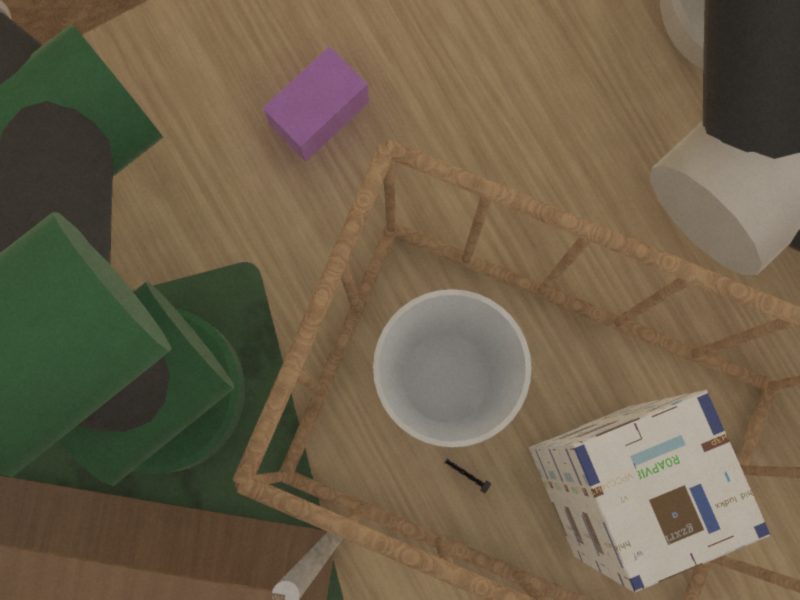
How far is the block located at (317,103) from me, looking through this camera? Round it. Tell me briefly.
Around 70 cm.
Between the cup located at (452,368) and point (9,504), how far is it? Round it. Tell me briefly.
It's about 28 cm.
Which is nearest the camera out of the cup located at (452,368) and the box located at (650,490)? Tell me briefly.
Closer: the box
How far from the box located at (650,490) is point (55,55)? Round it. Tell me briefly.
Just about 37 cm.
Less than 100 cm between the lens and point (675,270)? True or false?
True.
The block located at (317,103) to the bolt located at (471,477), how far? Round it. Tell me briefly.
Close to 25 cm.
is the camera less than 53 cm away from the bolt located at (471,477)
True or false?
False.
Point (45,467) — depth? Round it. Tell me briefly.
Estimated at 70 cm.
